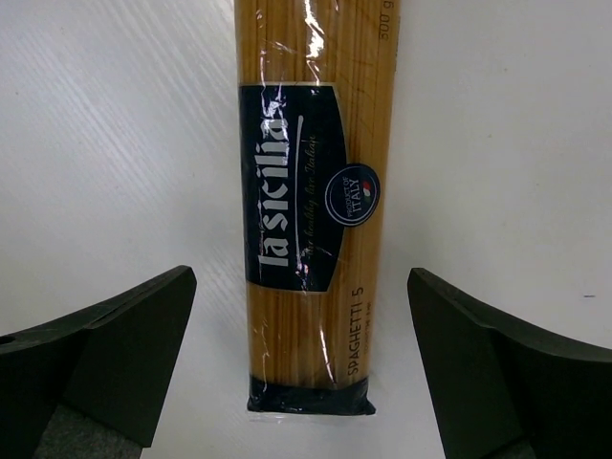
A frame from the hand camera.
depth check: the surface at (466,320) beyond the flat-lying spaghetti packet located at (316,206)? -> Nope.
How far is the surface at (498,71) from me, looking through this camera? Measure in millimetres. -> About 198 millimetres.
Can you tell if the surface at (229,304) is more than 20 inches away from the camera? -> Nope.
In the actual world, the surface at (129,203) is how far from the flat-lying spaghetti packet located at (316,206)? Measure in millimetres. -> About 110 millimetres.
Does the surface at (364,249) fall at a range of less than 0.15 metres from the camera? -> Nope.
